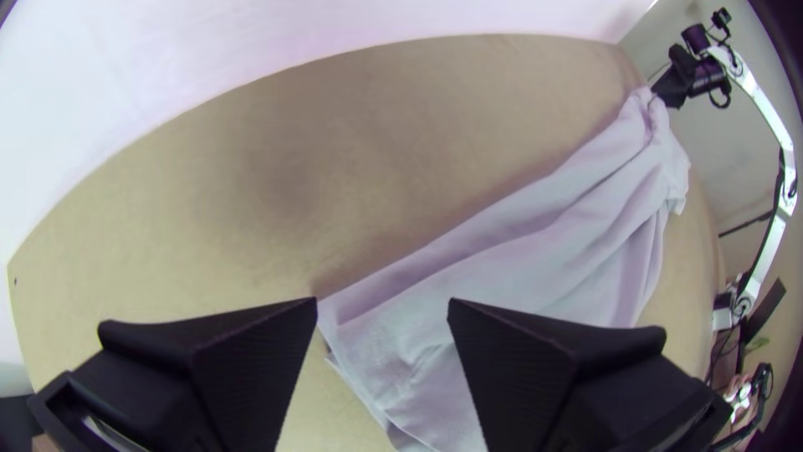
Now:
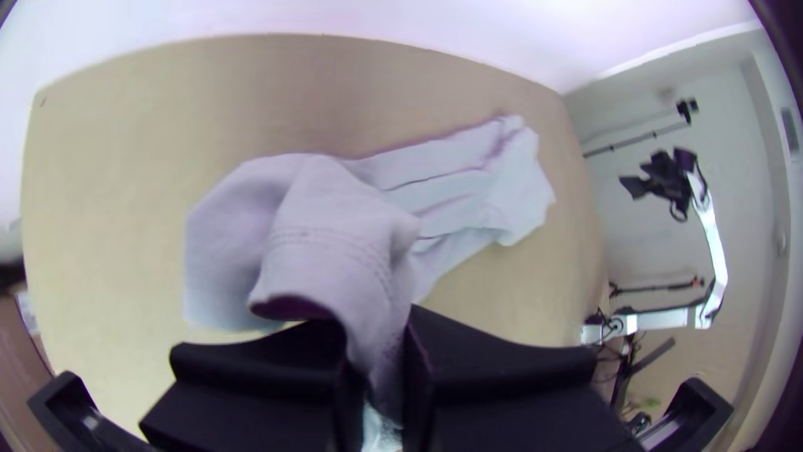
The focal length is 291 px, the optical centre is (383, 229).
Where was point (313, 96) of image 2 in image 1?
[373, 165]
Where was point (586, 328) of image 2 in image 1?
[716, 314]
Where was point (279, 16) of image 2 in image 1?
[264, 47]
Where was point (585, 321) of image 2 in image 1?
[713, 304]
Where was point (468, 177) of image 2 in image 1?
[619, 211]
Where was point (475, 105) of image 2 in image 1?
[576, 94]
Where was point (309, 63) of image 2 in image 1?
[344, 105]
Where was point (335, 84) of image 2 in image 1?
[401, 129]
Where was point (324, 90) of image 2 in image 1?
[388, 146]
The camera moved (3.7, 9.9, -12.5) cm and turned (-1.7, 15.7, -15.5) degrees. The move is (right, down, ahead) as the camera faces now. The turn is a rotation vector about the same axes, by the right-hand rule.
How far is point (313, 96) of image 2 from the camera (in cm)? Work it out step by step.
Same point in image 1: (373, 165)
Lens distortion: too large to triangulate
Depth ≈ 29.9 cm
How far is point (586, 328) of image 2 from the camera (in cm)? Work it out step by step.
Same point in image 1: (716, 314)
Lens distortion: too large to triangulate
Depth ≈ 58.6 cm
